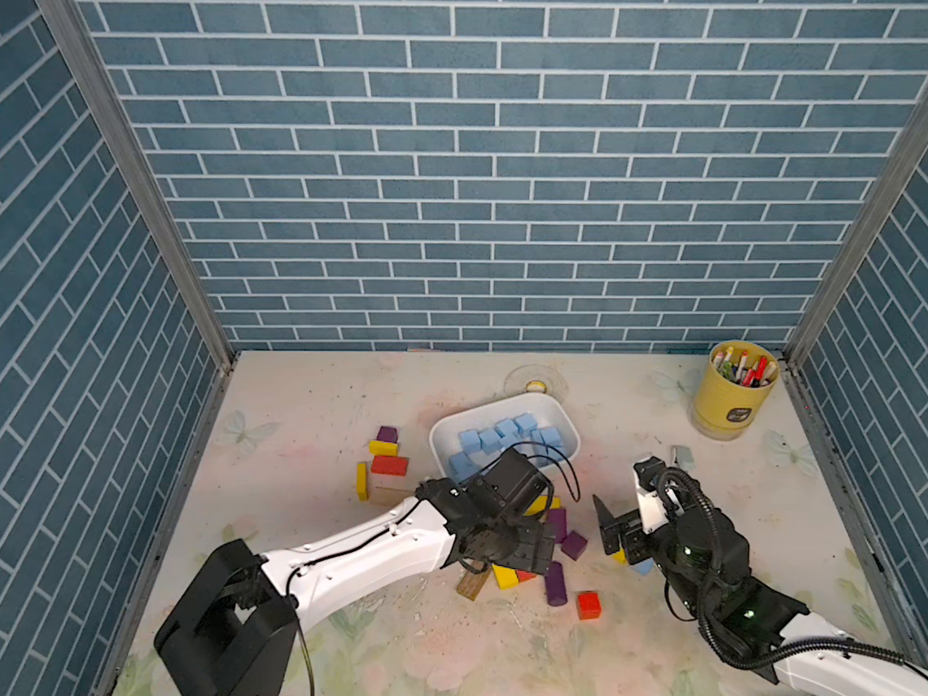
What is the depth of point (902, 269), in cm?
96.3
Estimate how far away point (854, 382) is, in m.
1.09
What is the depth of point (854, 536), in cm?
100.4
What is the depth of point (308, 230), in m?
1.05
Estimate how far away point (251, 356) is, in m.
1.24
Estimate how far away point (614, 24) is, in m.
0.80
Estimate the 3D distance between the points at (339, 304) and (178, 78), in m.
0.45
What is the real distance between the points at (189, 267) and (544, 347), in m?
0.69
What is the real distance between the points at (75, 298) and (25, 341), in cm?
11.7
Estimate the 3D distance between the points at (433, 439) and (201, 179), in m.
0.56
